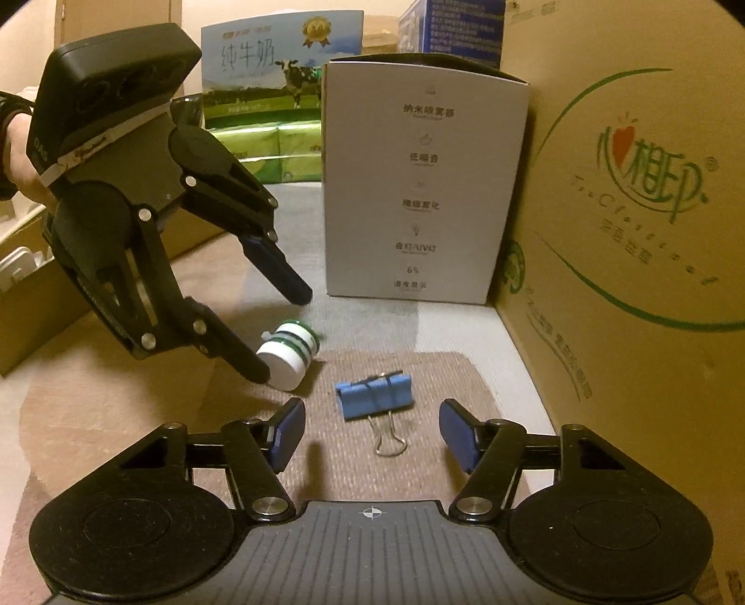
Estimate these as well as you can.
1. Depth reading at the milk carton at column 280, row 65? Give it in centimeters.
42.9 cm.
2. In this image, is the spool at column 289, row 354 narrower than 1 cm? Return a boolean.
False
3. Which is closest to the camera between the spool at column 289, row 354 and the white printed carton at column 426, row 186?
The spool.
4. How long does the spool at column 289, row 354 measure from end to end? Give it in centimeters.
4.2 cm.
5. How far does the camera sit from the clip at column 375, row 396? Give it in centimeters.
18.5 cm.
